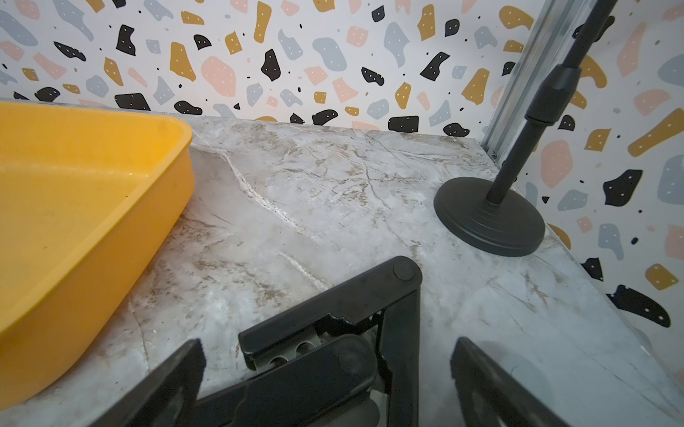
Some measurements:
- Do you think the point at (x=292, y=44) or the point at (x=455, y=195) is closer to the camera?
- The closer one is the point at (x=455, y=195).
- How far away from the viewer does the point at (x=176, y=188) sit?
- Depth: 0.224 m.
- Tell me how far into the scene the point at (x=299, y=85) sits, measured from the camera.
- 0.429 m or so.
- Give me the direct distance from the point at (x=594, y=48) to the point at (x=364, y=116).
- Around 0.307 m.
